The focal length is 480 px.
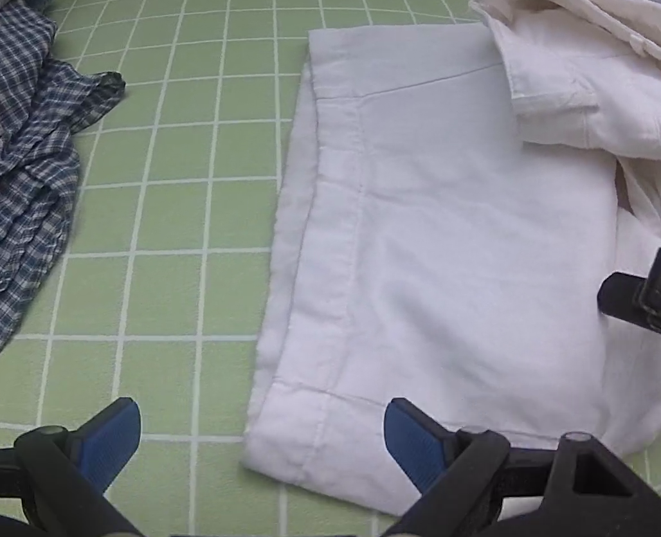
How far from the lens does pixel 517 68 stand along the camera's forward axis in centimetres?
21.8

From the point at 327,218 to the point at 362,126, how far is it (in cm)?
7.6

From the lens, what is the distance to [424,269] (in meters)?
0.222

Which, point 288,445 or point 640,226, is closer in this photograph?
point 288,445

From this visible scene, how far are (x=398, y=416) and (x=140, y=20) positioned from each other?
0.369 meters

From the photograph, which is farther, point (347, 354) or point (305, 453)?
point (347, 354)

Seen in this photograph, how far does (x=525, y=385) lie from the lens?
19.3 centimetres

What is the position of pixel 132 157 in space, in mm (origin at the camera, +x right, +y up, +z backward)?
(-117, 67, -261)

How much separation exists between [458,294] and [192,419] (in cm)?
13.2

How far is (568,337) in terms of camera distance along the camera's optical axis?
0.638 ft

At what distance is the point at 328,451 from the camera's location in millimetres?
175

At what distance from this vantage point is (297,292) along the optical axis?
208mm

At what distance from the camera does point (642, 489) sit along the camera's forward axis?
69 millimetres

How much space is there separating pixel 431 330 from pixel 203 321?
105 millimetres

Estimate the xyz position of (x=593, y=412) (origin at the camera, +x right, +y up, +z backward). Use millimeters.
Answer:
(120, -62, -184)

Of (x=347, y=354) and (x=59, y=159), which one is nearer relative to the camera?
(x=347, y=354)

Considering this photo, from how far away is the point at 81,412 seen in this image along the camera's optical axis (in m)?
0.188

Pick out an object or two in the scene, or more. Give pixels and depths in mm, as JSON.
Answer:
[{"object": "green grid mat", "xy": [191, 186], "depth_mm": 253}, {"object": "white garment", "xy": [442, 237], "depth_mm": 232}]
